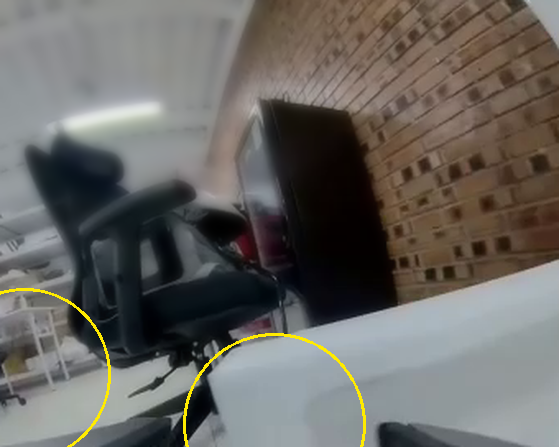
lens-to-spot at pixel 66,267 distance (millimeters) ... 2244
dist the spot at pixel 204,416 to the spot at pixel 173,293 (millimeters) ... 399
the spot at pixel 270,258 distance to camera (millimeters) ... 954
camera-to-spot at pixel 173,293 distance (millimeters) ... 442
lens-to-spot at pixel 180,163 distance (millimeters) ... 3596
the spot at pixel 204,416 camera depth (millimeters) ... 526
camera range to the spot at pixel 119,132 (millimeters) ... 3078
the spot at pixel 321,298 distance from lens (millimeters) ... 759
